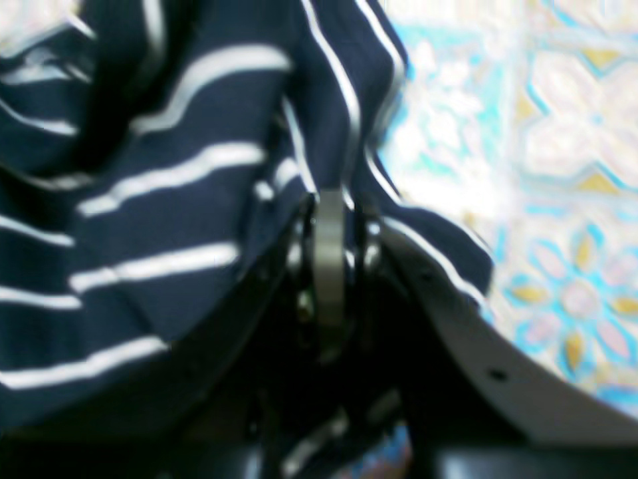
Input: Where along the depth axis is the surface at (550, 65), counting from the camera? Answer in meters. Reply in plain English.
Output: The surface at (550, 65) lies at roughly 0.183 metres from the camera.
Input: Which is farther from the spot the photo was taken from, the surface at (592, 433) or the surface at (594, 136)? Reply in plain English.
Output: In terms of distance to the camera, between the surface at (592, 433) and the surface at (594, 136) the larger belongs to the surface at (594, 136).
Input: Quick one: depth of the surface at (458, 33)? Answer in meters. Reply in plain English.
Output: Measured from the camera, the surface at (458, 33) is 0.191 metres away.
Input: What distance separates the surface at (421, 292) from the camera? Answer in meters. Reply in plain English.
Output: Along the camera's viewing axis, the surface at (421, 292) is 0.073 metres out.
Input: Give me the depth of the surface at (463, 156). Answer in meters. Reply in plain English.
Output: The camera's distance to the surface at (463, 156) comes out to 0.177 metres.
